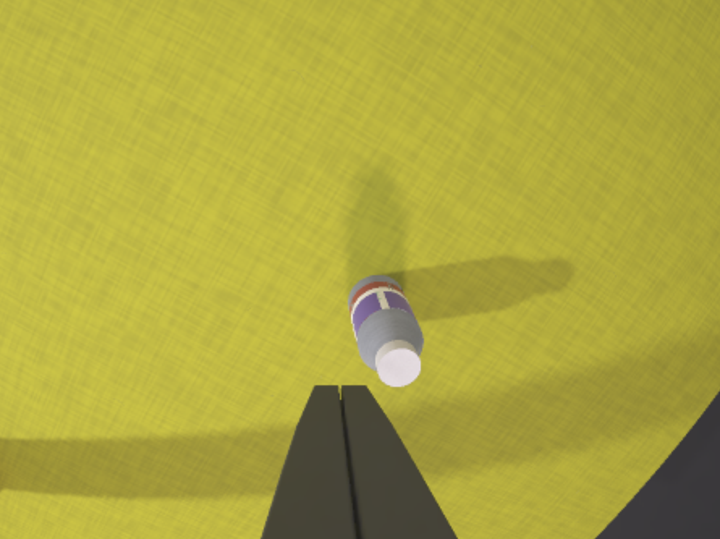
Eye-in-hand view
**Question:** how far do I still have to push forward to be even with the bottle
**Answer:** about 25.5 centimetres

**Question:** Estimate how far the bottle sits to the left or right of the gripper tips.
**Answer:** 5.2 centimetres to the right

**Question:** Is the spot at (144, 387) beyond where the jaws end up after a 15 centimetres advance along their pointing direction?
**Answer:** yes

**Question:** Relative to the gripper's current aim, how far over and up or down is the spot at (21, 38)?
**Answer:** 23.3 centimetres to the left, 8.5 centimetres up

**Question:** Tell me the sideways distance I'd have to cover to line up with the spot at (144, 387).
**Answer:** 15.0 centimetres to the left

